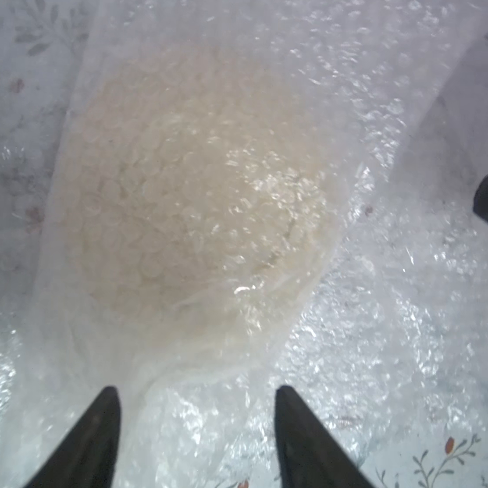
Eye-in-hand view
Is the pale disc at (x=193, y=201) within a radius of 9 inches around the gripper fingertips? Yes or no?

yes

